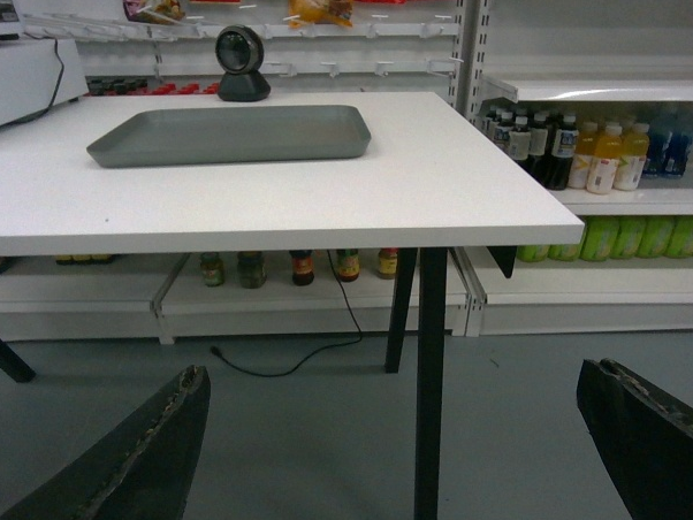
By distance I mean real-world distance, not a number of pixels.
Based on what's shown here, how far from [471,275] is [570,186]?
0.391 metres

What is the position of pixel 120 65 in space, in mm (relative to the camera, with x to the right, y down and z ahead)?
(-678, -586, 1402)

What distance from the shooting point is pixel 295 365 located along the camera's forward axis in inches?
53.04

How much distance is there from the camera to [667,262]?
1503 millimetres

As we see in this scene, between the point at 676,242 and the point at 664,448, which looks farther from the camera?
the point at 676,242

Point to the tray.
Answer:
[234,134]

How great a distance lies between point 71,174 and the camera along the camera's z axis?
0.561m

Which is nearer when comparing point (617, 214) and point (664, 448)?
point (664, 448)

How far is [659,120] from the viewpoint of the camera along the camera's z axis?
1397mm

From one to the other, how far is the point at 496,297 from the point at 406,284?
44.1cm

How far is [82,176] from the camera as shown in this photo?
55.6 centimetres

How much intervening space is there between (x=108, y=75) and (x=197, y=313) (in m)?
0.772

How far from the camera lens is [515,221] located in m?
0.428

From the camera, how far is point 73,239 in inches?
16.31

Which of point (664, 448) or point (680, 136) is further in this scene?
point (680, 136)

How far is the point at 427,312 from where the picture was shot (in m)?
0.686

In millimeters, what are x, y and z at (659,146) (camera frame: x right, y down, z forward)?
(961, -349, 1413)

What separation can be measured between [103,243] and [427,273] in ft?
1.342
